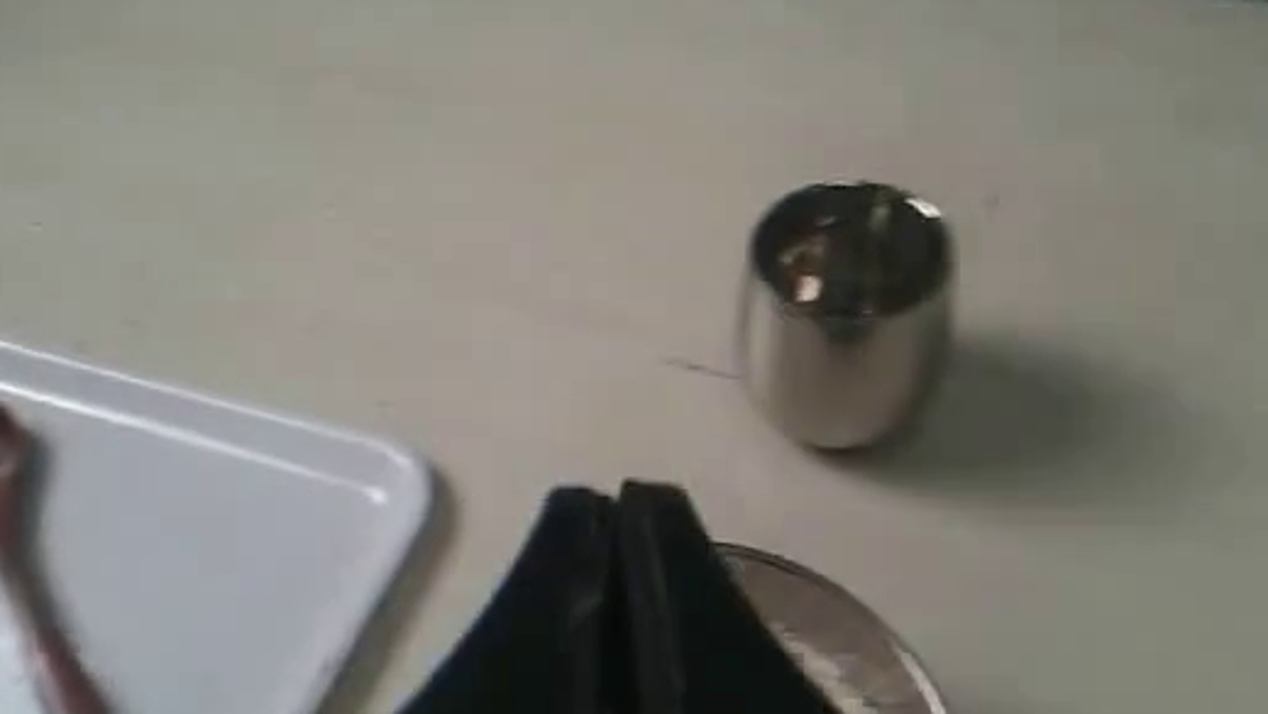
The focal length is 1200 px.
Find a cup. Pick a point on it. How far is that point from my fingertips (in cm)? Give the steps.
Where the fingertips would meet: pixel (618, 571), depth ≈ 12.0 cm
Cup: pixel (848, 289), depth ≈ 41.0 cm
Forward = object depth − fingertip depth = 41.0 − 12.0 = 29.0 cm
Right of the fingertips ≈ 7.7 cm
Down from the fingertips ≈ -1.9 cm
Straight-line distance = √(forward² + right² + down²) = √(29.0² + 7.7² + (-1.9)²) = 30.1 cm
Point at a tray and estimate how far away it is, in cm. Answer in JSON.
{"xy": [223, 544], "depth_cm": 41.6}
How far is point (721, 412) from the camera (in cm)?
43.9
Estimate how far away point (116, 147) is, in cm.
59.2
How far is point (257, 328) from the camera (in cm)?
49.2
